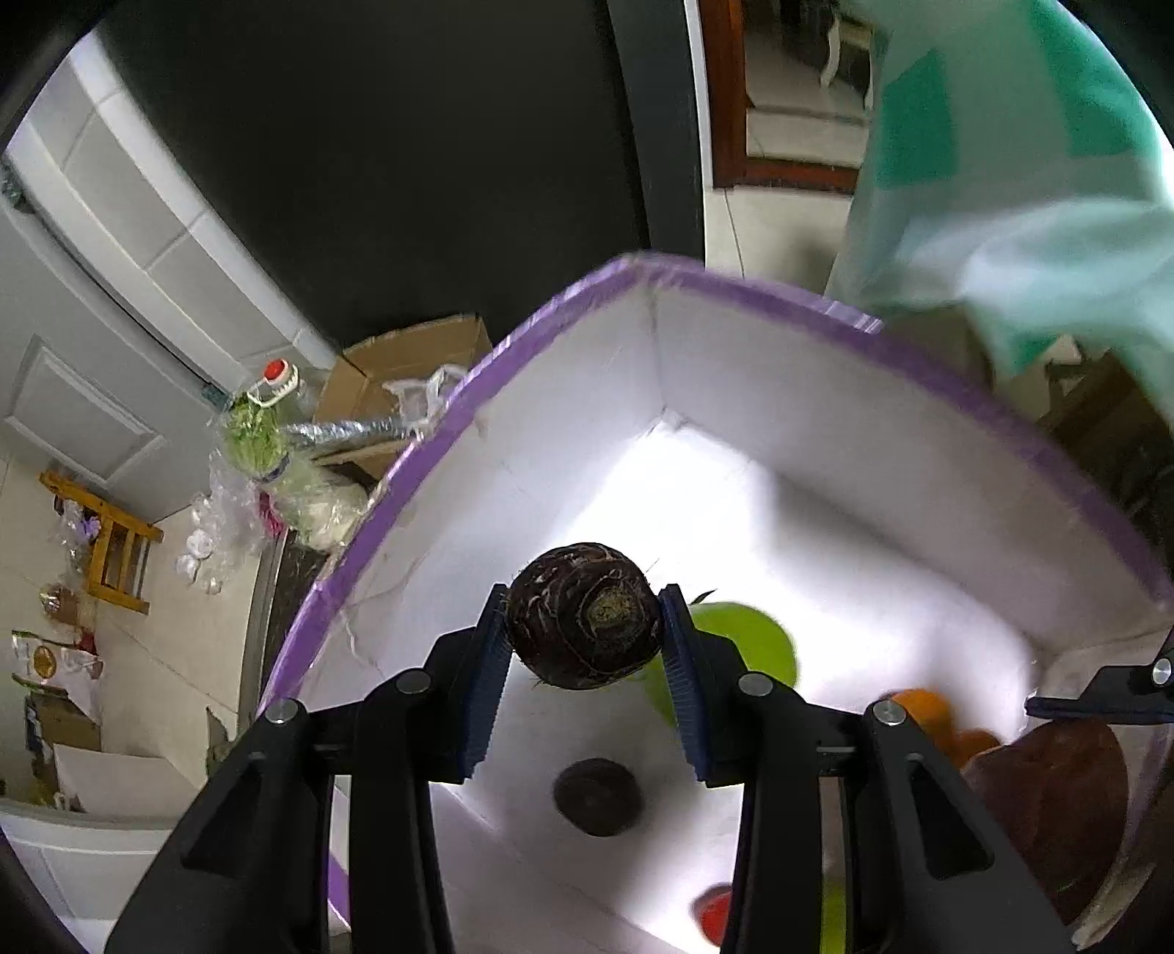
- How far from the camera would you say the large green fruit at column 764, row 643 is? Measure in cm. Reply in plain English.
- The large green fruit at column 764, row 643 sits 14.9cm from the camera.
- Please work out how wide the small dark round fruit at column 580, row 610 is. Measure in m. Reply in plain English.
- Measured across, the small dark round fruit at column 580, row 610 comes to 0.037m.
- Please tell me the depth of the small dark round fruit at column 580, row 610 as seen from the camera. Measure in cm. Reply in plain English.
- The depth of the small dark round fruit at column 580, row 610 is 10.2cm.
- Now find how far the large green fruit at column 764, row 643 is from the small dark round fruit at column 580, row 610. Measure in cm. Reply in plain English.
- Straight-line distance, the small dark round fruit at column 580, row 610 to the large green fruit at column 764, row 643: 8.5cm.
